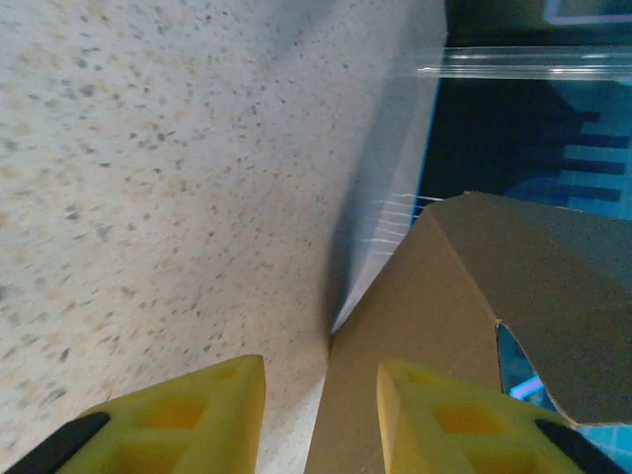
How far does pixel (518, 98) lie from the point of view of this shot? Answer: roughly 26.0in
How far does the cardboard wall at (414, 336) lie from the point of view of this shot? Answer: roughly 8.5in
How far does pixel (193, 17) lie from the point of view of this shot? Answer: roughly 5.4in
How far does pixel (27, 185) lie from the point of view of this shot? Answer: roughly 3.8in
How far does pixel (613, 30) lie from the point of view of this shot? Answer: roughly 22.1in
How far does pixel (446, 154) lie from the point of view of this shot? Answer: roughly 27.3in
